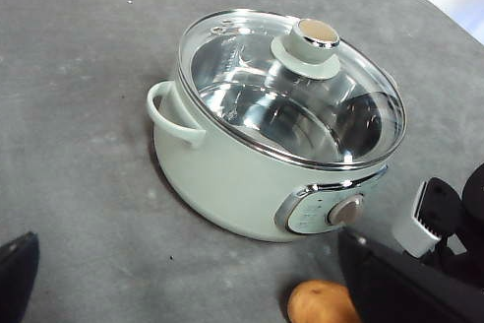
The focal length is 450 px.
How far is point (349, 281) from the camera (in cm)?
12.5
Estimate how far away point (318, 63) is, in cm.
41.5
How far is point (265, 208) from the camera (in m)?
0.413
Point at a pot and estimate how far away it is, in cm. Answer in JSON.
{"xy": [241, 177], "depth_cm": 39.7}
